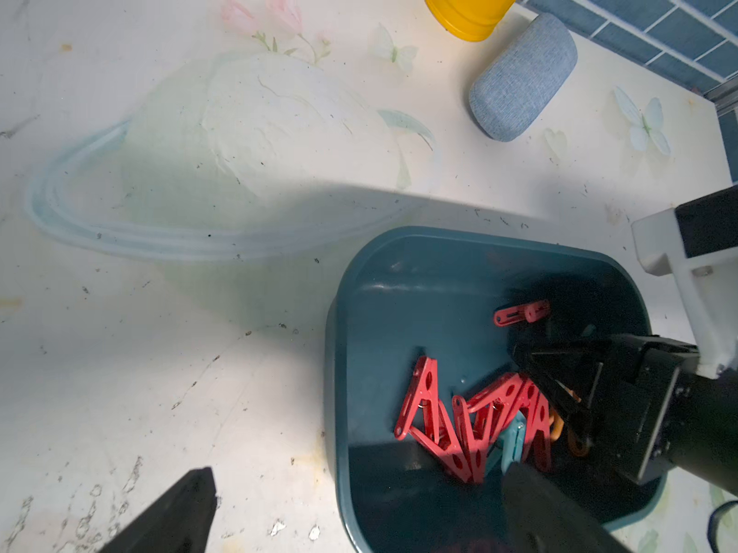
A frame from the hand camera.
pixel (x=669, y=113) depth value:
47.0 cm
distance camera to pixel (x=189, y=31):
21.4 cm
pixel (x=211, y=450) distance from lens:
16.8 cm
